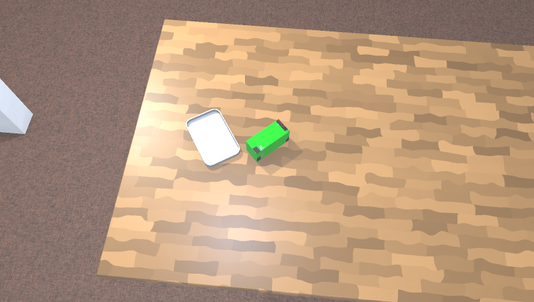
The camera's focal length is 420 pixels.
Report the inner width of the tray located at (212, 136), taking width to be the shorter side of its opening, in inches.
4 inches
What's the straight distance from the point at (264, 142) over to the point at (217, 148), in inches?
5 inches
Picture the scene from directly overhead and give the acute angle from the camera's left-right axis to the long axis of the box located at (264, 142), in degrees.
38 degrees
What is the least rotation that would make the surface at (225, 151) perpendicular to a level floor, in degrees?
90 degrees
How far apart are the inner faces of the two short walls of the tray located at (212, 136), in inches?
6 inches
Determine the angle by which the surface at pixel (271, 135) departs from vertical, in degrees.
90 degrees
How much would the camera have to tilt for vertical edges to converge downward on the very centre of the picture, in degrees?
27 degrees
